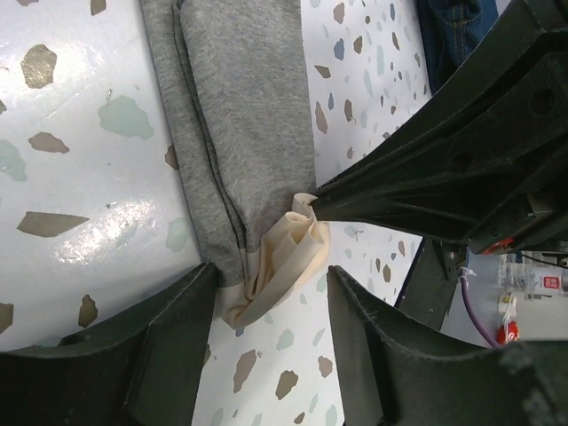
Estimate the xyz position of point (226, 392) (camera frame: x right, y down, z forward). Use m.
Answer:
(-0.030, 0.083, 0.161)

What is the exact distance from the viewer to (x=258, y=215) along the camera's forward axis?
161 millimetres

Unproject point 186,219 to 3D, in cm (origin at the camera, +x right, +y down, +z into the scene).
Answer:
(-4.3, 0.2, 14.4)

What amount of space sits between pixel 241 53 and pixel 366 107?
5.80 inches

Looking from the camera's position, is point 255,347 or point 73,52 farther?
point 255,347

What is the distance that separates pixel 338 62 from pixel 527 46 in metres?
0.149

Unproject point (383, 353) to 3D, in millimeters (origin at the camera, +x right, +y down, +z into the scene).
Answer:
(19, 27, 68)

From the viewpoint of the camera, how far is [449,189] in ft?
0.522

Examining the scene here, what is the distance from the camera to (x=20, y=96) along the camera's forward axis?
100 millimetres

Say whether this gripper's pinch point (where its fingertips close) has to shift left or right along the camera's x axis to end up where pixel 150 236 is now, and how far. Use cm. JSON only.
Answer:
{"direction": "left", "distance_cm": 4.5}

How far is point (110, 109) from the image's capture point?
120 mm

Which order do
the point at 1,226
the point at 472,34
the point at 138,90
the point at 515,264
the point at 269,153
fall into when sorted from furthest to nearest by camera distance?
the point at 515,264 → the point at 472,34 → the point at 269,153 → the point at 138,90 → the point at 1,226

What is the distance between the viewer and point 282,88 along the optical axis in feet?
0.572

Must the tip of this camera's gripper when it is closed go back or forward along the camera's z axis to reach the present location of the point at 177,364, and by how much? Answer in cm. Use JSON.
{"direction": "back", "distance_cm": 5.1}

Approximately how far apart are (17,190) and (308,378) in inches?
7.10

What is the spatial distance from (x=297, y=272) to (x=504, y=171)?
91 mm

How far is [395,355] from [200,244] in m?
0.104

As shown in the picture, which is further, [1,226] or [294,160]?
[294,160]

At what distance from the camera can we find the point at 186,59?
137mm

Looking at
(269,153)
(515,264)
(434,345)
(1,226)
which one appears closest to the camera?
(434,345)

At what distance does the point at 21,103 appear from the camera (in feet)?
0.327

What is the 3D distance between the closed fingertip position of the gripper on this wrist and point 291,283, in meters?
0.011

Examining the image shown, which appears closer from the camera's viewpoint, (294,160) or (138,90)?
(138,90)

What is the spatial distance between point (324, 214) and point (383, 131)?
15.6 centimetres

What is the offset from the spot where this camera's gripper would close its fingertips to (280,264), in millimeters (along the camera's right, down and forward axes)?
(4, -2, 8)

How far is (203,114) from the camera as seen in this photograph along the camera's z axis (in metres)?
0.139

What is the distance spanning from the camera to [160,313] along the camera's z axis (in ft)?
0.295
